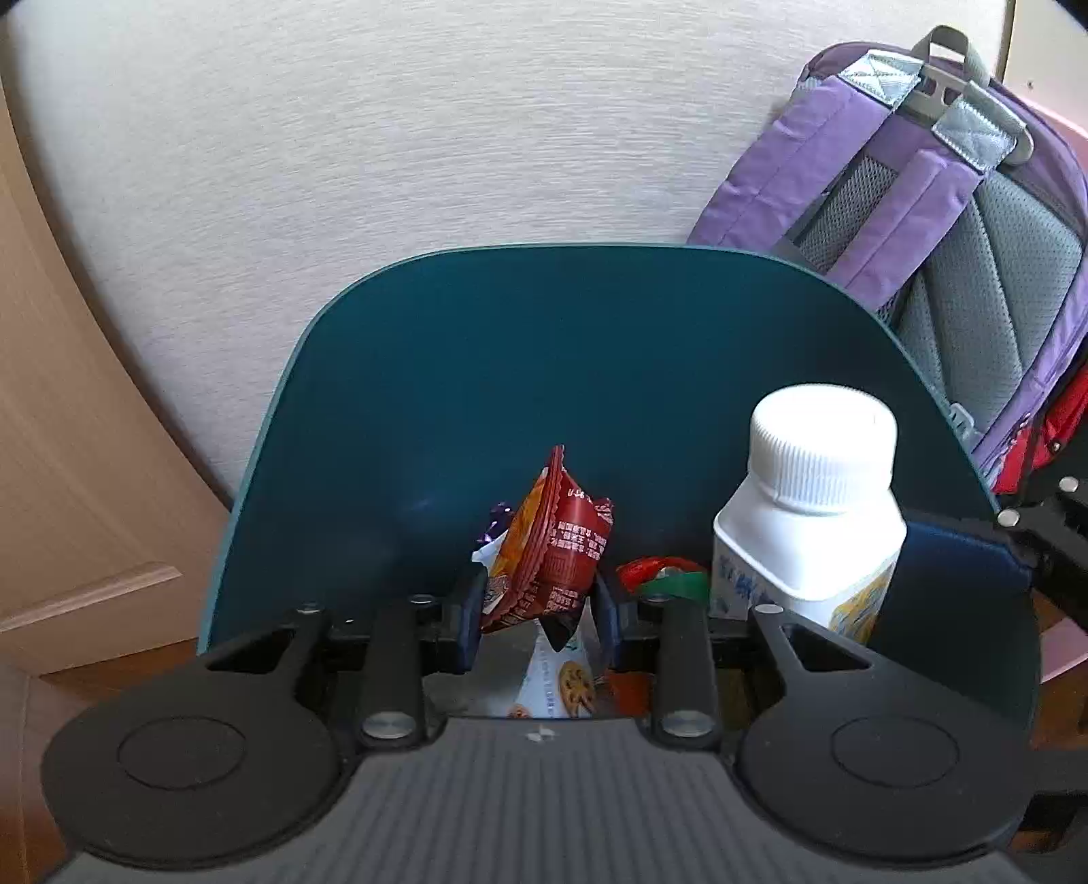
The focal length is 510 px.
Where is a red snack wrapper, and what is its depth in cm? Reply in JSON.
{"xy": [542, 572], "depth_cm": 13.6}
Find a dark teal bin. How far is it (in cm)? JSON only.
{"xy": [425, 397], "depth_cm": 23.8}
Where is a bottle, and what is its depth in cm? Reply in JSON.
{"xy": [810, 535], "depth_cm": 11.0}
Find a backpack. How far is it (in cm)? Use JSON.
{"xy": [901, 176], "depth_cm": 22.2}
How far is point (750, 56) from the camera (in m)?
0.315
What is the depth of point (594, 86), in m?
0.341
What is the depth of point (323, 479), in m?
0.172
